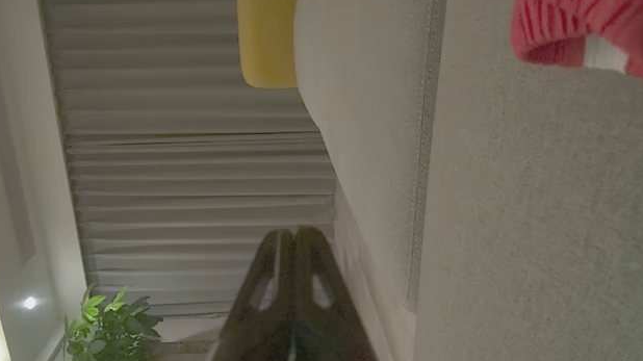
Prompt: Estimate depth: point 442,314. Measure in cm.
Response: Its depth is about 35.7 cm.

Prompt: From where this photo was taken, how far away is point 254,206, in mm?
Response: The camera is 3896 mm from point 254,206.

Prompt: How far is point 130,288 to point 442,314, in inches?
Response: Just about 159.6 in.

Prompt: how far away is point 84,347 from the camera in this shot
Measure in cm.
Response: Looks like 311.5 cm.

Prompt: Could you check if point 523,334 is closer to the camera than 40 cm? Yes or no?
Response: yes

